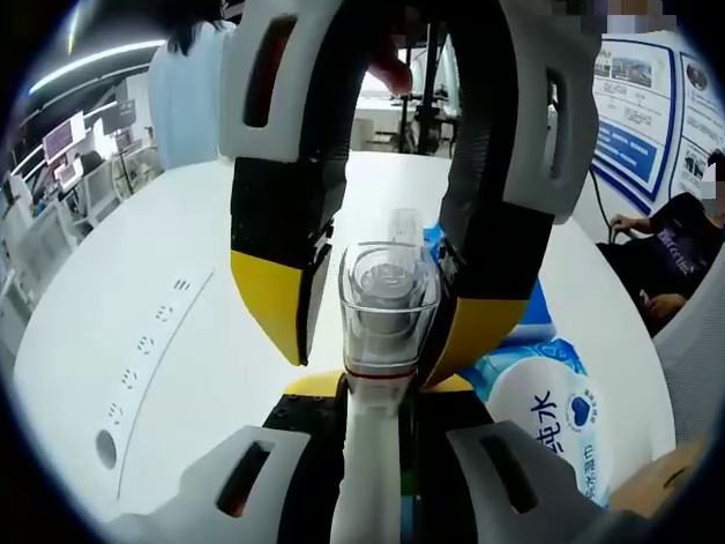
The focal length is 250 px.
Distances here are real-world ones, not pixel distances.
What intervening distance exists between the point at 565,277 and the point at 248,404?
1.173ft

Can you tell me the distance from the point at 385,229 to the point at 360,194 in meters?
0.104

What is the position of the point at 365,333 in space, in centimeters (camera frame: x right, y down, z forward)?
(0.1, 1.9, 7.3)

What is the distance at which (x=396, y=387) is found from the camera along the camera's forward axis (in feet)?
0.285

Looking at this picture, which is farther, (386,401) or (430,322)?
(386,401)

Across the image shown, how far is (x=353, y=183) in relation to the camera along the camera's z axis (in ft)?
1.327

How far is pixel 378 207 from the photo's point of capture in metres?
0.340

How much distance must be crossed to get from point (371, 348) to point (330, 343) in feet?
0.380

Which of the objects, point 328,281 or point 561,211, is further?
point 328,281

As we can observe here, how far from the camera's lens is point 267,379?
0.159 meters

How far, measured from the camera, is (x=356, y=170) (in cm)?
45.3

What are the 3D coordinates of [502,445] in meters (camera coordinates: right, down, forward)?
(0.038, 0.048, 0.046)

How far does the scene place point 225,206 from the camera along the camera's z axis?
35.8cm

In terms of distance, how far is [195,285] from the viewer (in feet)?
0.739

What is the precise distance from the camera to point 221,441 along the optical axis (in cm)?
11.8

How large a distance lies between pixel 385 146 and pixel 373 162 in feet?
7.462

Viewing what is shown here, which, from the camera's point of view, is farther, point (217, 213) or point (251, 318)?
point (217, 213)
